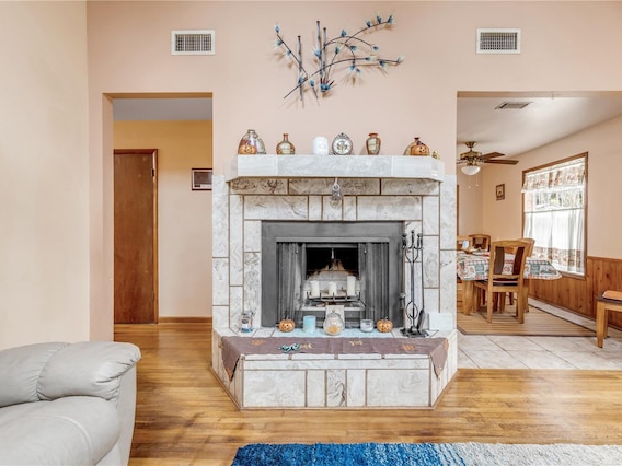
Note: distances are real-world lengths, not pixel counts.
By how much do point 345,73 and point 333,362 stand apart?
2048mm

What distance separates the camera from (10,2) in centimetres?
210

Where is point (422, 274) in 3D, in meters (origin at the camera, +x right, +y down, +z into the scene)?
(0.82, 0.30, 2.57)

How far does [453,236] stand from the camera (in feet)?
8.67

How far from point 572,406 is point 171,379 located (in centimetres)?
269

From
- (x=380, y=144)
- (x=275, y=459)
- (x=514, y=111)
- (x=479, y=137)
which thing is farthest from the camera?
(x=479, y=137)

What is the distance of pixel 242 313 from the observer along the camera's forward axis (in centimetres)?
265

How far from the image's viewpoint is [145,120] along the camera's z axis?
409cm

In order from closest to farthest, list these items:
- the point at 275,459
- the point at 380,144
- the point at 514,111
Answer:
the point at 275,459
the point at 380,144
the point at 514,111

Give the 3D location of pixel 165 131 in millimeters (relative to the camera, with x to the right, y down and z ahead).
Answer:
(-1645, -1153, 4129)

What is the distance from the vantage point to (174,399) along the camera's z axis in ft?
7.66

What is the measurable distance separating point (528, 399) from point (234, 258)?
2.21 meters

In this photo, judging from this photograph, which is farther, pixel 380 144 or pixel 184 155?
pixel 184 155

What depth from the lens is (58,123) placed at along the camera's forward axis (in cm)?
248

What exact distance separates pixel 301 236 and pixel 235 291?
64cm

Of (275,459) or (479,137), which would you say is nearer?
(275,459)

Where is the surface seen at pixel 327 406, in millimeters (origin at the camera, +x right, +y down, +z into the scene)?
(106, 1053, 2153)

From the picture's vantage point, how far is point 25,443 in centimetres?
109

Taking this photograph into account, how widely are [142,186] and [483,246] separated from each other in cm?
522

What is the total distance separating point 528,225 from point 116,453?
21.1ft

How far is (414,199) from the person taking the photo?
2.63 m

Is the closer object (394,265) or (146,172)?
(394,265)

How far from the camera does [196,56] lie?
2.72m
